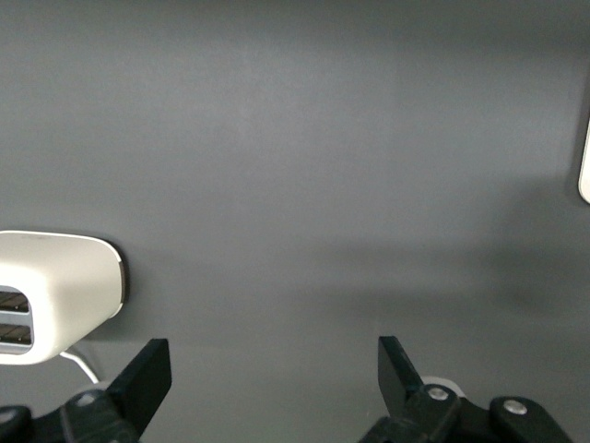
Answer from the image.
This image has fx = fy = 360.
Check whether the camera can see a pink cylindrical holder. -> no
